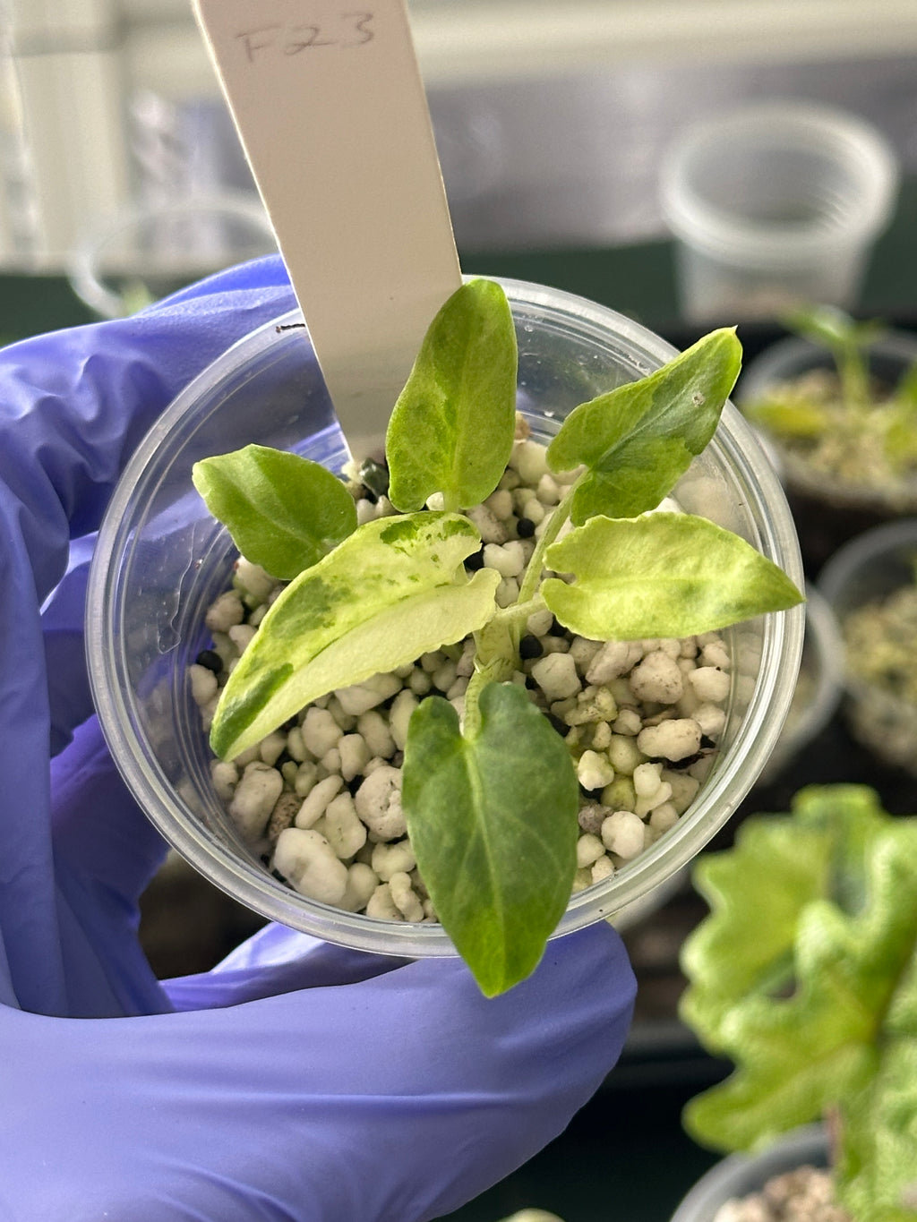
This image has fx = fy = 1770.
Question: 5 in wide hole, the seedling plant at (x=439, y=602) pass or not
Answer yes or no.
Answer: yes

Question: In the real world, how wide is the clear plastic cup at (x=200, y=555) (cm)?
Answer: 7.6 cm

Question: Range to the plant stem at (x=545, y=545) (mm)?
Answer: 177 mm

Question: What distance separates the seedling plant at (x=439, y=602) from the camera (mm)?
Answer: 166 mm

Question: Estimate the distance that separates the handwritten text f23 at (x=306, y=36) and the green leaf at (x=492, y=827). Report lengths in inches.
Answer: 2.8 in

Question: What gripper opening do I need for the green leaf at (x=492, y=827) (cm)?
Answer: 1.5 cm

